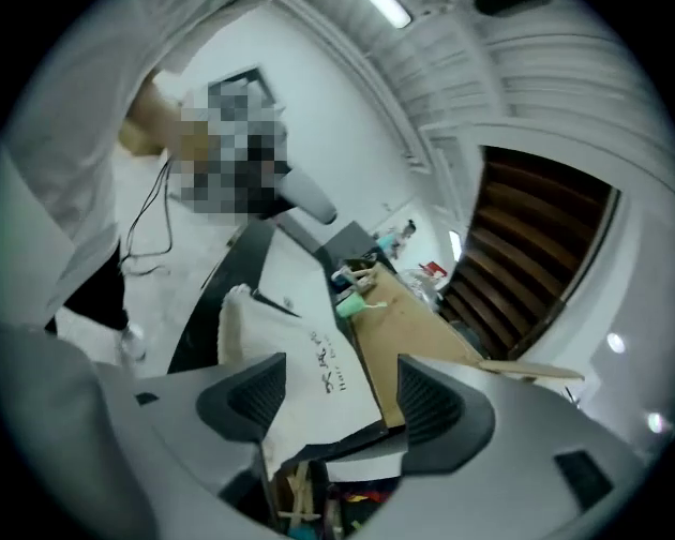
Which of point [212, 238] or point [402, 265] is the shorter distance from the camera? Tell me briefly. Point [212, 238] is closest.
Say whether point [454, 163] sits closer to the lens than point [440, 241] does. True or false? True.
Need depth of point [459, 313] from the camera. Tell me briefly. The depth is 6 feet.
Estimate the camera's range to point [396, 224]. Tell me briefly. Point [396, 224] sits about 9 feet away.
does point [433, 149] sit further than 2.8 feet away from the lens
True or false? True.
